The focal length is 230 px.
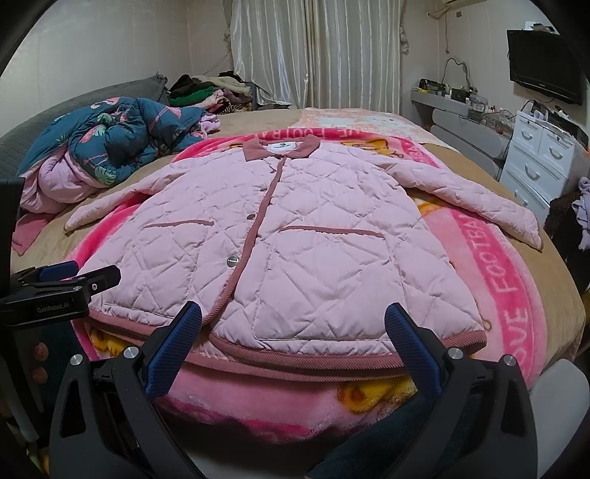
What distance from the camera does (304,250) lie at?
25.1 centimetres

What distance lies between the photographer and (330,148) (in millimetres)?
580

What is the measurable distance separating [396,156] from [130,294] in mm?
724

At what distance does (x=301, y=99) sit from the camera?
7.786 feet

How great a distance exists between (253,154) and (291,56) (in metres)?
2.49

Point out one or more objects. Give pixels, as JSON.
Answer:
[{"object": "TV", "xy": [542, 62]}]

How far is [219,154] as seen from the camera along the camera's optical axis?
0.61 meters

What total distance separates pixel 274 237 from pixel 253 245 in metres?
0.03

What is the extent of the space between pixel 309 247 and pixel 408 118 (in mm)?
3099

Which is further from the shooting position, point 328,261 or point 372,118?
point 372,118

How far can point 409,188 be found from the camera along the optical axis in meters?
0.44

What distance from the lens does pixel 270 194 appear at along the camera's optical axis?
0.38 meters

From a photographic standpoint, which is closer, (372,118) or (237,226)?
(237,226)

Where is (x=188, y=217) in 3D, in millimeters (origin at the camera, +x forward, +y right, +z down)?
(344, -173, -41)

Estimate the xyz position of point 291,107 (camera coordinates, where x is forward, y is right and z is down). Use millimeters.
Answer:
(2402, -22, -1637)

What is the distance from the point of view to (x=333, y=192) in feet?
1.23

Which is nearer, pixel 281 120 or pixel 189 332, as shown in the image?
pixel 189 332

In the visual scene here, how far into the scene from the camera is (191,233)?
298 mm
